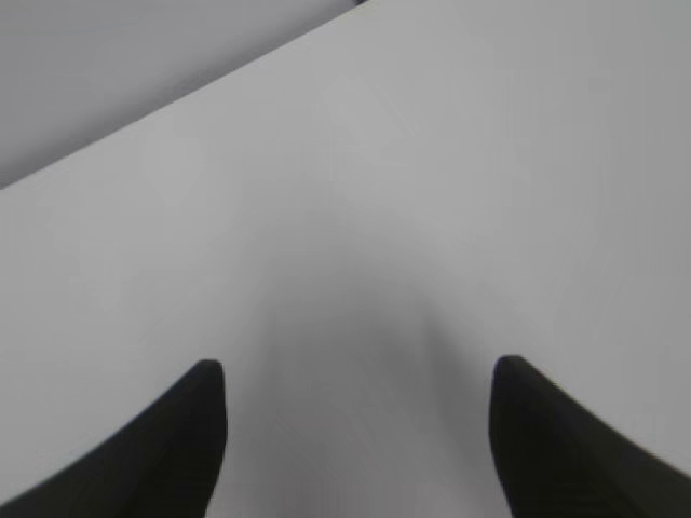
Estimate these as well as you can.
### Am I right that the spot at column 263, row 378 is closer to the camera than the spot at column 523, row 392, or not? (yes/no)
No

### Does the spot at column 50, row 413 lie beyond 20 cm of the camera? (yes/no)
Yes

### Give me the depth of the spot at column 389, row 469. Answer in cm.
About 18.4 cm

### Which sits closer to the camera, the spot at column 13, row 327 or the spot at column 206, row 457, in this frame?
The spot at column 206, row 457

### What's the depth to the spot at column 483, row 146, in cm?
About 22.3 cm

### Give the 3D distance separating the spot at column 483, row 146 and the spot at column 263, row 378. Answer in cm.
About 13.1 cm

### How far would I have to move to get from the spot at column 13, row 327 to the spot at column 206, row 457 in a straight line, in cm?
About 21.4 cm

